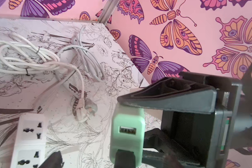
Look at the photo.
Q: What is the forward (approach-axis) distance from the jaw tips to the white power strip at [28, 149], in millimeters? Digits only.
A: 101
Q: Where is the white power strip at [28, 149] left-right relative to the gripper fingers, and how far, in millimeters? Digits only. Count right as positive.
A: -144
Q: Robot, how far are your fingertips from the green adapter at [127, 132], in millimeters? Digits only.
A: 21
